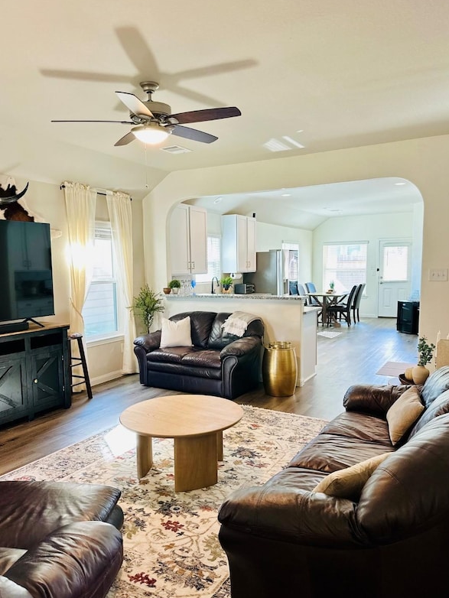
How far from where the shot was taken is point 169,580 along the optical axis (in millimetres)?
2088

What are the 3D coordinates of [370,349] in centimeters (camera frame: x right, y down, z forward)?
(255, 89, 750)

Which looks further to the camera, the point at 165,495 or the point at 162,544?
the point at 165,495

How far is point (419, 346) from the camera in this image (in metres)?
3.69

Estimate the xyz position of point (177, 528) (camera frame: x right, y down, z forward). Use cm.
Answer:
(-28, 136, 250)

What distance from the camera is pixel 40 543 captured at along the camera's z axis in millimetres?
1464

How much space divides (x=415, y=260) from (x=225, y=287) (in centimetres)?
509

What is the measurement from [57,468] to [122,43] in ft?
9.61

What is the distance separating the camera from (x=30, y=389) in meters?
4.25

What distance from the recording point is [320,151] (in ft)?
16.0

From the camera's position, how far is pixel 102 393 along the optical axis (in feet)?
17.0

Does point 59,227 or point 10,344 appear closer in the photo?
point 10,344

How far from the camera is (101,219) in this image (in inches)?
224

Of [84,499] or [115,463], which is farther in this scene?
[115,463]

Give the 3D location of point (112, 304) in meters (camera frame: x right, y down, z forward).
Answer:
(-1.58, 0.08, 6.04)

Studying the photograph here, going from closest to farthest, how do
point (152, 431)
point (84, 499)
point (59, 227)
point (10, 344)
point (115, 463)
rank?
point (84, 499), point (152, 431), point (115, 463), point (10, 344), point (59, 227)

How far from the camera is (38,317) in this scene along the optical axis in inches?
185

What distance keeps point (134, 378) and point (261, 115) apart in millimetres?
3756

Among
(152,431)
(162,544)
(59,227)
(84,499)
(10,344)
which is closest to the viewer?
(84,499)

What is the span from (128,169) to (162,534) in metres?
4.30

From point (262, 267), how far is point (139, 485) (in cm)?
645

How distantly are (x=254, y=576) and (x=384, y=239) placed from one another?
1110 cm

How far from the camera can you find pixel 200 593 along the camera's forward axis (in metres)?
2.00
